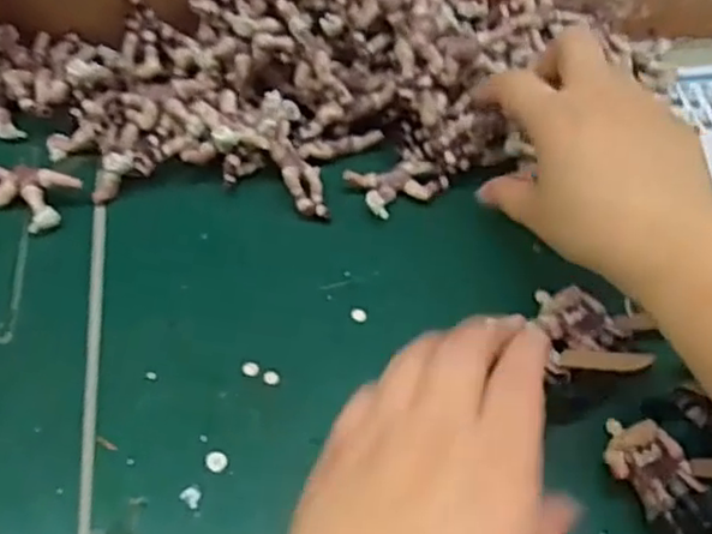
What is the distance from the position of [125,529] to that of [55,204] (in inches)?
7.08

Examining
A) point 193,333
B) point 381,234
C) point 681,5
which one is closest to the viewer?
point 193,333

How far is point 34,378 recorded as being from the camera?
0.372m

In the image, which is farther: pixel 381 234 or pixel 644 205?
pixel 381 234

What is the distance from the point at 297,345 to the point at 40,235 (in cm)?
14.6

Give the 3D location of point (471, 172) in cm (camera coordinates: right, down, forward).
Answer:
(6.6, -5.4, 46.5)

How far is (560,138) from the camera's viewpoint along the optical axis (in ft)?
1.175

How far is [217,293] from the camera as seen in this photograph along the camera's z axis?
411mm

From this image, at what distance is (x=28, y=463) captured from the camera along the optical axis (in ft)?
1.138

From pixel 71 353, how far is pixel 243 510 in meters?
0.112

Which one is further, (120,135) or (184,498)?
(120,135)

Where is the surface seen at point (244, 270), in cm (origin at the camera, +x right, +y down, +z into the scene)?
(-5.8, 0.2, 42.2)

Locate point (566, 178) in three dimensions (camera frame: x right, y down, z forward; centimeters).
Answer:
(9.2, -3.9, 35.5)

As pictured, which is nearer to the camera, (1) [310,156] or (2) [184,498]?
(2) [184,498]

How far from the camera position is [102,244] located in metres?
0.423

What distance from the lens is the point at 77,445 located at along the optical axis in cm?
35.5

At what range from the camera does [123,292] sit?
0.406 meters

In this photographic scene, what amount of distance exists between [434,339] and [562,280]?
0.461 feet

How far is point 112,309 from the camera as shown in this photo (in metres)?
0.399

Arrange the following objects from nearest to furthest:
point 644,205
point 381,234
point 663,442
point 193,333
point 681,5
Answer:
point 644,205
point 663,442
point 193,333
point 381,234
point 681,5

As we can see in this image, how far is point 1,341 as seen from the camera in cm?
38.5

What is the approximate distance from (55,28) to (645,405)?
38.7cm

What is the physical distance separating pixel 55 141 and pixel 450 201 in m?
0.222
